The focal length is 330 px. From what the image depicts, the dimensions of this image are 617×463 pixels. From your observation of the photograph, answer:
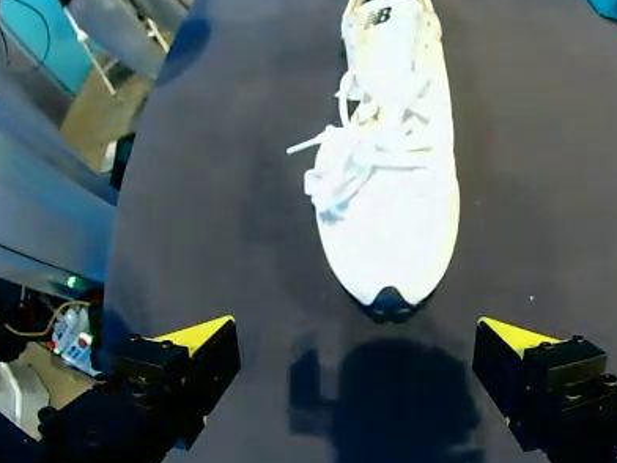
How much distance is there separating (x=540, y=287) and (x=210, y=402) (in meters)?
0.238

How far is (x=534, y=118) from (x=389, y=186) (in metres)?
0.191

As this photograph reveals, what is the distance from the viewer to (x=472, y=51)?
0.283 m

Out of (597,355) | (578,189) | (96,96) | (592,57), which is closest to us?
(597,355)

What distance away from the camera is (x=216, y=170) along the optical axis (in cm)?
31.0

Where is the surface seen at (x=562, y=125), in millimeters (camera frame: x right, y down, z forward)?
(240, -99, 235)

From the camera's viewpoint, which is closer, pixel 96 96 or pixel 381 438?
pixel 381 438

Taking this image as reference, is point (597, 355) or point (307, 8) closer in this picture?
point (597, 355)

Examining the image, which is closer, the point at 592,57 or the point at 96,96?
the point at 592,57

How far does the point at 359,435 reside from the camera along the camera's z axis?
0.695ft

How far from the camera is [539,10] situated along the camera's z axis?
28.1 centimetres

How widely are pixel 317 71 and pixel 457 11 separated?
19.4 centimetres

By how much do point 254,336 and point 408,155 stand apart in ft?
0.586

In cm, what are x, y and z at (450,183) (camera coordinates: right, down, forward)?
(8.8, -2.9, 19.1)

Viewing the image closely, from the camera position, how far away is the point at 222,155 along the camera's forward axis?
31.4 centimetres

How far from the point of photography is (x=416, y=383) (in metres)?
0.214

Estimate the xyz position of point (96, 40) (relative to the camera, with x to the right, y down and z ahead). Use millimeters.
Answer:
(-791, -641, 859)

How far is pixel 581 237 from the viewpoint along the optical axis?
0.676ft

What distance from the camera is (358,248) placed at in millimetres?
190

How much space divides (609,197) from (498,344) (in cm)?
24.6

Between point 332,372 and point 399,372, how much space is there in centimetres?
4.8

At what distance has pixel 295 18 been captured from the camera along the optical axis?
0.359 meters

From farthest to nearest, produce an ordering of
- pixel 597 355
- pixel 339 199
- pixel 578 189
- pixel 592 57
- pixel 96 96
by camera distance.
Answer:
1. pixel 96 96
2. pixel 592 57
3. pixel 578 189
4. pixel 339 199
5. pixel 597 355
